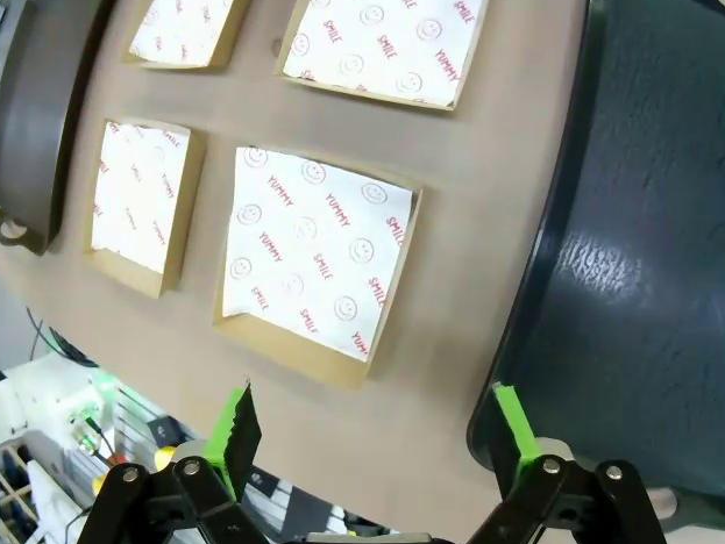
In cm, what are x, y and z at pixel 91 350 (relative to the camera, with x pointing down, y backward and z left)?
(9.0, -41.9, 31.7)

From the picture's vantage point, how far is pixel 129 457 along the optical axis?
2.035 feet

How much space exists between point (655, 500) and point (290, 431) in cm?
30.1

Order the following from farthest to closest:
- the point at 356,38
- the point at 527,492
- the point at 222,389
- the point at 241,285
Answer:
the point at 222,389 → the point at 241,285 → the point at 356,38 → the point at 527,492

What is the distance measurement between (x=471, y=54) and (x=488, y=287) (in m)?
0.16

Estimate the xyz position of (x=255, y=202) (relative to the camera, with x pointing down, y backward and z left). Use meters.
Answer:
(-0.050, -0.297, 0.077)

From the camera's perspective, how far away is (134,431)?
0.61 m

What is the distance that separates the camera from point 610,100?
0.735ft

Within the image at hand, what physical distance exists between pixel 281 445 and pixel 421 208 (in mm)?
229

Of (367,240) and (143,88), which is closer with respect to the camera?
(367,240)

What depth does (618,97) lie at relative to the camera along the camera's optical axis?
0.728ft

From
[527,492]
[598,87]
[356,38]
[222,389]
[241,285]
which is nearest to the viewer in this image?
[527,492]

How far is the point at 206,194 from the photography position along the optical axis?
337 millimetres

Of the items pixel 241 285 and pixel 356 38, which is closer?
pixel 356 38

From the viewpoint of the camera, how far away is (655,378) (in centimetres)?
23.1

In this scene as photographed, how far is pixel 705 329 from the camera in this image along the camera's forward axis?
216 millimetres

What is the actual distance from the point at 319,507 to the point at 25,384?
0.51 meters

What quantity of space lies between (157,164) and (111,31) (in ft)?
0.66

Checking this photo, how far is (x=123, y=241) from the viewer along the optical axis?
0.38 metres

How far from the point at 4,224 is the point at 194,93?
408mm

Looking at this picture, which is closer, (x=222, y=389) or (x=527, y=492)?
(x=527, y=492)

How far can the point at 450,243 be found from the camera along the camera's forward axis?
10.86 inches

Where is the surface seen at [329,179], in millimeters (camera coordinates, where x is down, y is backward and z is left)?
(-64, -286, 22)
